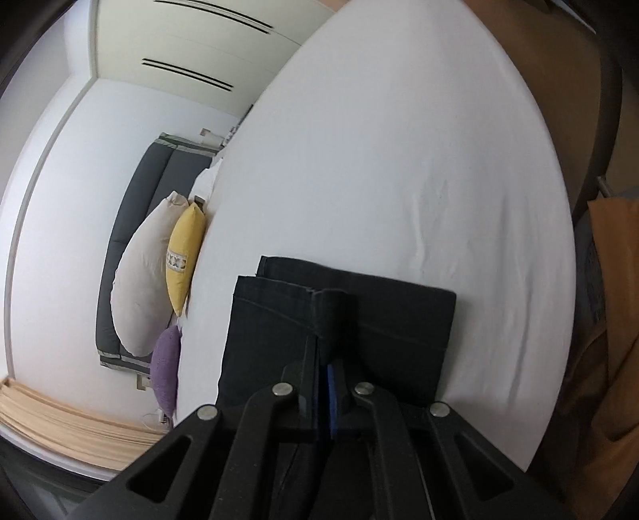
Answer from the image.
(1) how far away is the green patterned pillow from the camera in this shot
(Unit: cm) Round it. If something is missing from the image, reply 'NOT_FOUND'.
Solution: NOT_FOUND
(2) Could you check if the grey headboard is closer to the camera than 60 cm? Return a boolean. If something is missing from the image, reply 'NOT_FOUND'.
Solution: false
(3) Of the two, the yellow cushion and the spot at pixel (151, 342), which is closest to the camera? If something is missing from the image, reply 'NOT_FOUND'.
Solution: yellow cushion
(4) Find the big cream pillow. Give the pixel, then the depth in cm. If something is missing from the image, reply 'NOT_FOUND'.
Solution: (139, 288), 99 cm
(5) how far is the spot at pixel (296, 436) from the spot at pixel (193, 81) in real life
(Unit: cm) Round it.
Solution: 233
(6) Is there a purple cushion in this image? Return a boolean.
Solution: true
